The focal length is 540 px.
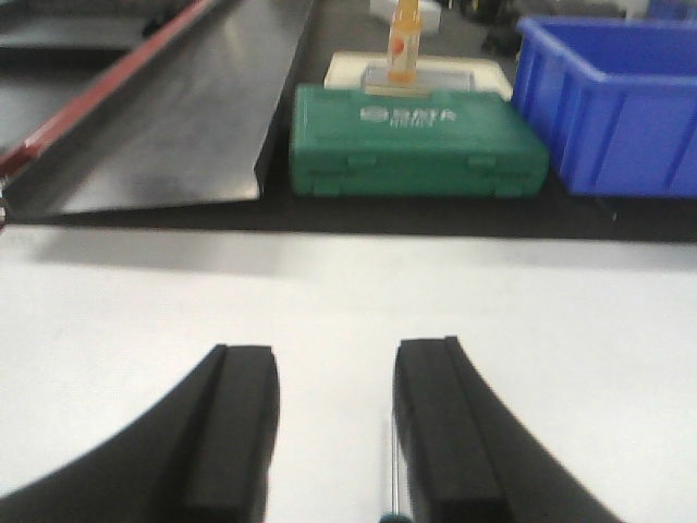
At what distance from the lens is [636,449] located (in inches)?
18.04

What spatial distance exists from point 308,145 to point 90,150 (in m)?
0.341

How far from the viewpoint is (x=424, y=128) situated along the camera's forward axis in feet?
2.465

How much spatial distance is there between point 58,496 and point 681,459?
1.718ft

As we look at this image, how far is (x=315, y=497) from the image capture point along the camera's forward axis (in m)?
0.414

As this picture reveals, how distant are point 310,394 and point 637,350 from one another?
0.339 m

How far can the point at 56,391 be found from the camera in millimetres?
493

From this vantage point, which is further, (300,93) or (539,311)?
(300,93)

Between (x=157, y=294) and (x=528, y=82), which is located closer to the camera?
(x=157, y=294)

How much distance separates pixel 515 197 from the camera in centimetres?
74.1

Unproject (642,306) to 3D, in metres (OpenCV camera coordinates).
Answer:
(0.344, 0.079, 0.616)

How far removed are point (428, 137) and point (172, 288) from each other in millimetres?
380

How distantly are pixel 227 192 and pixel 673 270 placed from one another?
556mm

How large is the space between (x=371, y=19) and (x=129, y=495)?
1795 mm

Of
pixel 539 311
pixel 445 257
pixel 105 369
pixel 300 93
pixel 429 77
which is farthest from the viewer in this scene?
pixel 429 77

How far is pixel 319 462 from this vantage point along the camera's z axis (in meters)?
0.438

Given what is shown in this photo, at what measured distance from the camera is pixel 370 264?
666 mm

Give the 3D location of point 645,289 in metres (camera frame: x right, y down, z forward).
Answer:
(0.362, 0.061, 0.642)

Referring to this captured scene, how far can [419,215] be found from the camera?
0.724 meters

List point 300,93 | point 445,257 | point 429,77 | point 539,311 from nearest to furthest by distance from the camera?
point 539,311 → point 445,257 → point 300,93 → point 429,77

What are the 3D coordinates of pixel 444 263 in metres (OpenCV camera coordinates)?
(0.133, 0.032, 0.672)

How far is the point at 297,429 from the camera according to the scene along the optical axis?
46.4cm
